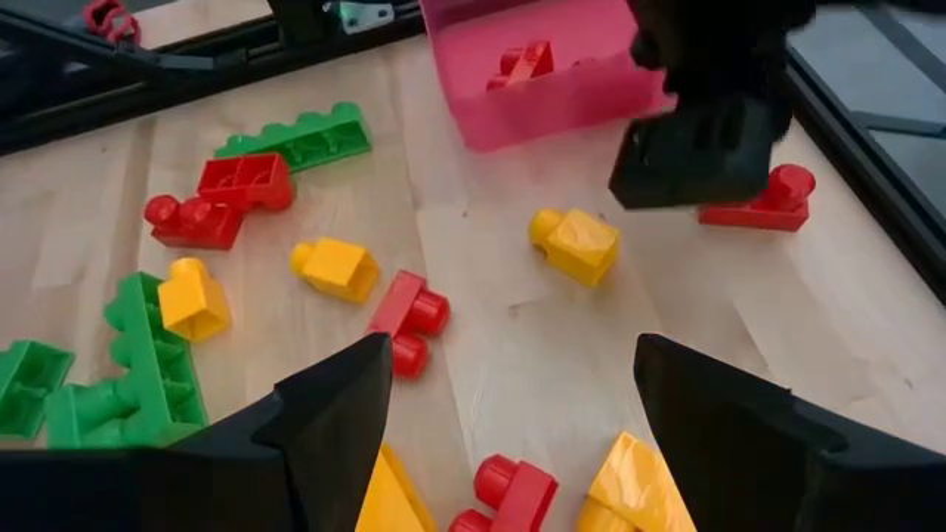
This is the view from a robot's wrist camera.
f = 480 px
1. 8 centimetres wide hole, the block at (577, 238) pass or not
Yes.
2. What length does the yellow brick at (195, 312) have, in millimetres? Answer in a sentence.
The maximum extent of the yellow brick at (195, 312) is roughly 61 millimetres.
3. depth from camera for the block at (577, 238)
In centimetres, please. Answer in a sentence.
The depth of the block at (577, 238) is 30.8 centimetres.
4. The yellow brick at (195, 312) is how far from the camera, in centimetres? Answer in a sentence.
Relative to the camera, the yellow brick at (195, 312) sits at a depth of 32.5 centimetres.
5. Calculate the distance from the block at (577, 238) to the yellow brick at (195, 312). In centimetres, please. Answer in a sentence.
A straight line from the block at (577, 238) to the yellow brick at (195, 312) would be 26.2 centimetres long.
